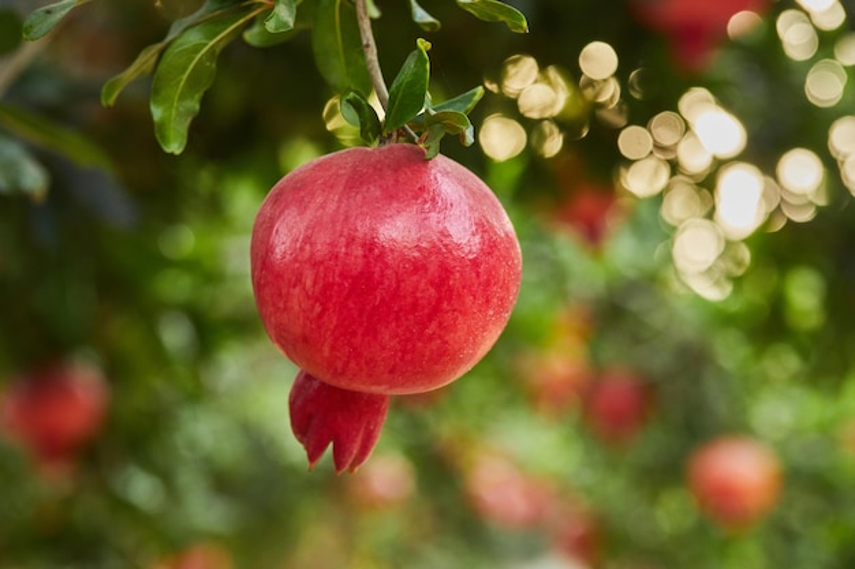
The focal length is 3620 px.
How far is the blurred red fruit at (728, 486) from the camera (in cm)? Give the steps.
Edges: (687, 480), (781, 480)
True size ≈ 8.9 cm
Apparent size = 781 - 687 = 94 px
Depth = focal length × true size / apparent size = 3620 × 8.9 / 94 = 342.7 cm
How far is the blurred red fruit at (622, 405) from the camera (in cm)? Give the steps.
Edges: (618, 369), (618, 441)
True size ≈ 7.6 cm
Apparent size = 441 - 369 = 72 px
Depth = focal length × true size / apparent size = 3620 × 7.6 / 72 = 382.1 cm
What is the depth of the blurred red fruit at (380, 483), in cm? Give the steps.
Edges: (345, 480), (415, 480)
True size ≈ 9.4 cm
Apparent size = 415 - 345 = 70 px
Depth = focal length × true size / apparent size = 3620 × 9.4 / 70 = 486.1 cm
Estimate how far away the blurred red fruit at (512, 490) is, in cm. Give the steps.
Edges: (469, 467), (542, 518)
True size ≈ 11.6 cm
Apparent size = √((542 - 469)² + (518 - 467)²) = 89 px
Depth = focal length × true size / apparent size = 3620 × 11.6 / 89 = 471.8 cm
